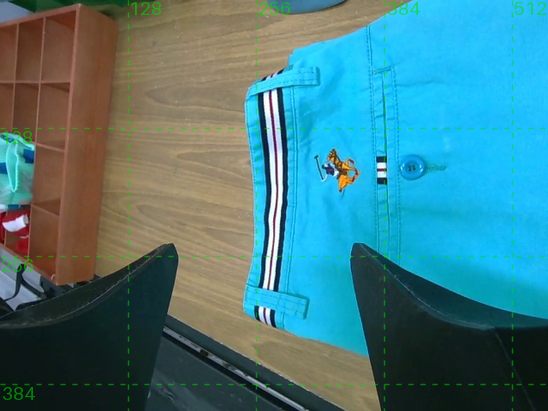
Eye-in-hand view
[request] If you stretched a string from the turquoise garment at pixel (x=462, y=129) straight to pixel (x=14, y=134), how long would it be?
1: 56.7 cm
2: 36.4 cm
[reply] 1: 56.7 cm
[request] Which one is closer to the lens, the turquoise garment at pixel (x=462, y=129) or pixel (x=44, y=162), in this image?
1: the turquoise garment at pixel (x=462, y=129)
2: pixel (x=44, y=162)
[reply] 1: the turquoise garment at pixel (x=462, y=129)
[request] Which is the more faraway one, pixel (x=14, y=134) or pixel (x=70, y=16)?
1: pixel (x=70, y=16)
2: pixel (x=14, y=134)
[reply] 2: pixel (x=14, y=134)
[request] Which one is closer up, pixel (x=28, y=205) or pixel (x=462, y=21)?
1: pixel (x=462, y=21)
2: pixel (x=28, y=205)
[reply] 1: pixel (x=462, y=21)
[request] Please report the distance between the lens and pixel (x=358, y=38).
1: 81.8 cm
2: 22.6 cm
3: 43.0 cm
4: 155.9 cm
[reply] 2: 22.6 cm
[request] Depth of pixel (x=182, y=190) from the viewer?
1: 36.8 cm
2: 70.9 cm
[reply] 1: 36.8 cm
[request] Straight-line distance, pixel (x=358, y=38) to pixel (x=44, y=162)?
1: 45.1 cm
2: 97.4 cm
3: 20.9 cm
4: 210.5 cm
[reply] 1: 45.1 cm
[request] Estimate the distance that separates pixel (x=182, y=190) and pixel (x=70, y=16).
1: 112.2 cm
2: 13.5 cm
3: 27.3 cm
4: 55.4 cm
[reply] 3: 27.3 cm
